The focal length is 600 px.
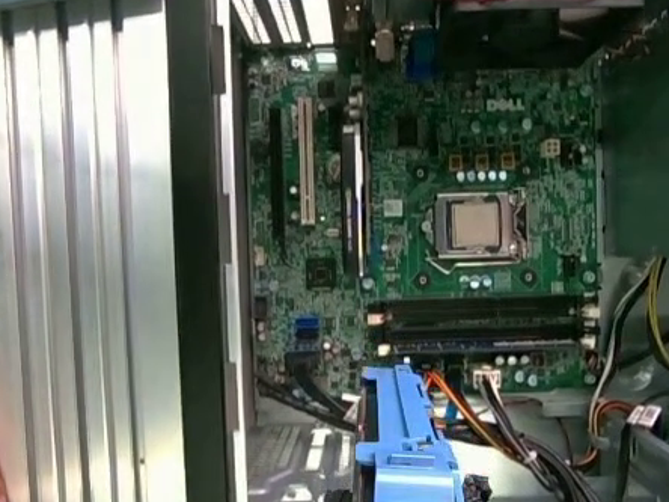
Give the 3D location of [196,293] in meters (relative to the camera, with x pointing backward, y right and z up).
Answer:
(-0.267, -0.061, -0.019)

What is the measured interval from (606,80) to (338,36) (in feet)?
0.626

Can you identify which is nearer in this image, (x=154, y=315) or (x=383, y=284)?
(x=383, y=284)

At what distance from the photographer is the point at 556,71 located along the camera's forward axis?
0.416 meters

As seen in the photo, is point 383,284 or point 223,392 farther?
point 383,284

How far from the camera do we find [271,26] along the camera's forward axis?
0.382 m

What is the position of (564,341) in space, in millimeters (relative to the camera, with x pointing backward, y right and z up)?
(-402, 160, -63)

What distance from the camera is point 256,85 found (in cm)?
42.4

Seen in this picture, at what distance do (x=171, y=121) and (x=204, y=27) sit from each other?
1.72 inches

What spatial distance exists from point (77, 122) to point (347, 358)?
26.0 centimetres

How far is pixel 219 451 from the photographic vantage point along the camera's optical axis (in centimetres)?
26.5

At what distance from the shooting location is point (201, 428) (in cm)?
26.6

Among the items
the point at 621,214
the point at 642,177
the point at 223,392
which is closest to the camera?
the point at 223,392

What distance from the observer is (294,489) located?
28.8cm

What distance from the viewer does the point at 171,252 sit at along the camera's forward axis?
444 mm

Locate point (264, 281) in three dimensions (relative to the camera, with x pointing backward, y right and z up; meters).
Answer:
(-0.421, -0.049, -0.021)

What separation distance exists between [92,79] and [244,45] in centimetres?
11.9

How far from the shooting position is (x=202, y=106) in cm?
26.9

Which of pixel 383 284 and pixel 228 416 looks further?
pixel 383 284

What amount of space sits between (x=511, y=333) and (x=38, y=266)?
0.347 meters

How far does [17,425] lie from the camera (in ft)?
1.472

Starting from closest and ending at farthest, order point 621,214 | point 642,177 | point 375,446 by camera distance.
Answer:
point 375,446, point 642,177, point 621,214

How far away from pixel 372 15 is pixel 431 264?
0.165m
